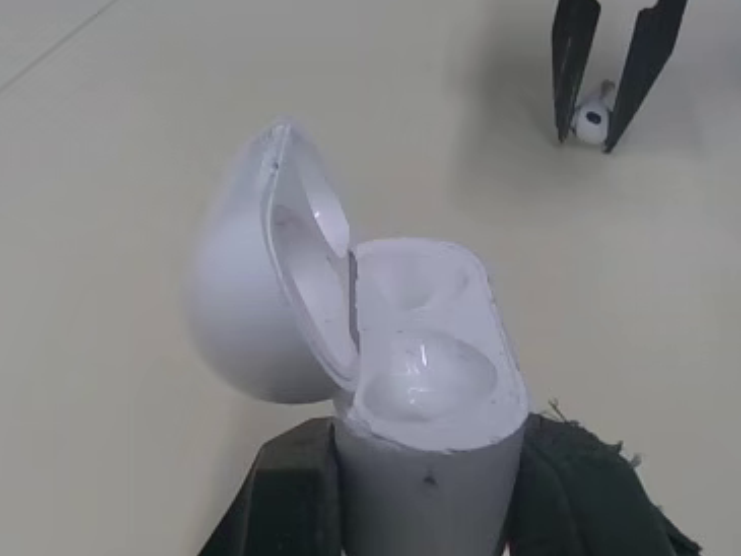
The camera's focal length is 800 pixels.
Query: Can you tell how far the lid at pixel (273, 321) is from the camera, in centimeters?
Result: Roughly 8.6 cm from the viewpoint.
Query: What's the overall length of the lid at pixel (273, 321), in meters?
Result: I'd say 0.034 m.
